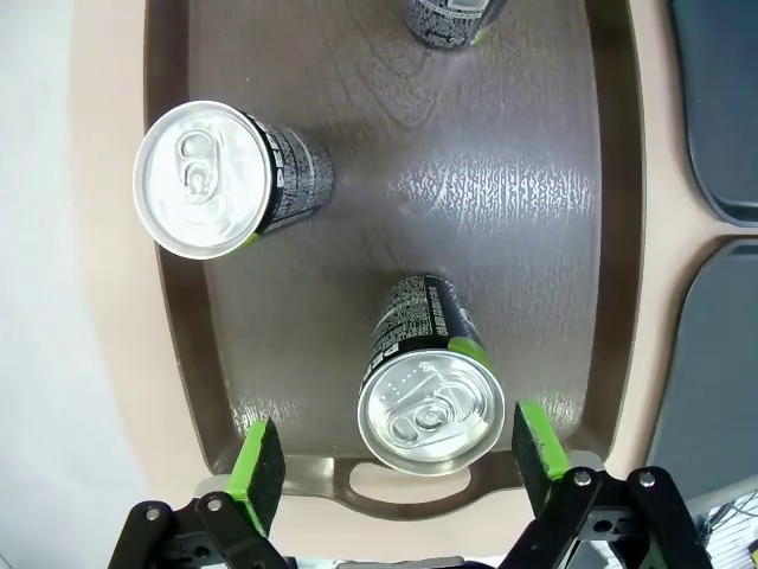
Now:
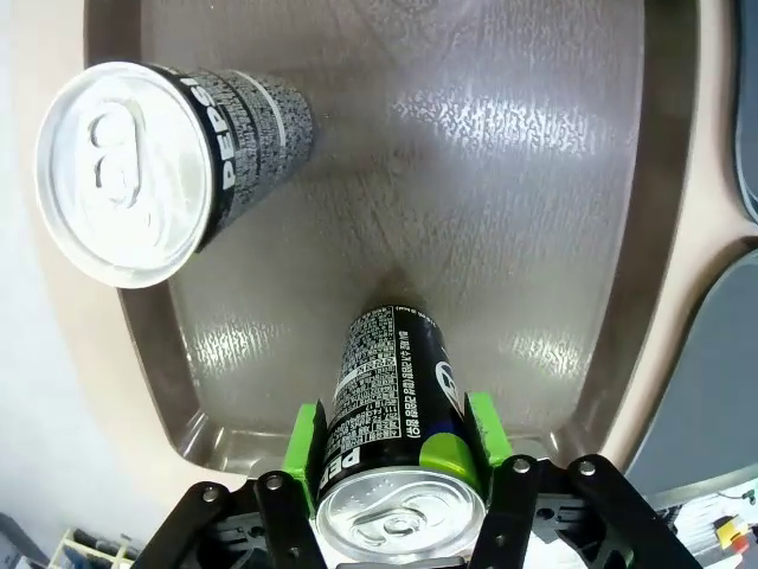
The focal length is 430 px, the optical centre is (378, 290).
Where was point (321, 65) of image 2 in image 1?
[337, 123]
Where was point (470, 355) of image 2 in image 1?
hidden
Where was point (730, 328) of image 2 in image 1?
[721, 325]
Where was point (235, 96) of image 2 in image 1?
[279, 133]
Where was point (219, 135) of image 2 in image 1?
[274, 151]
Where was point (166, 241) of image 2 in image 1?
[234, 222]
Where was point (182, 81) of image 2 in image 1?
[248, 115]
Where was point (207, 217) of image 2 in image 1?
[266, 205]
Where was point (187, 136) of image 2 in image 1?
[252, 151]
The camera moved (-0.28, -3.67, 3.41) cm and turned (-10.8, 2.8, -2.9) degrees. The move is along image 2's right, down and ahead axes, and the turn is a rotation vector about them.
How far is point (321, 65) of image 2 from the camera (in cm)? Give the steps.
Same point in image 1: (337, 123)
Lens distortion: too large to triangulate
Estimated depth ≈ 17.3 cm
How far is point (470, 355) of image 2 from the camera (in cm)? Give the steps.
Same point in image 1: hidden, so can't triangulate
Estimated depth ≈ 24.1 cm
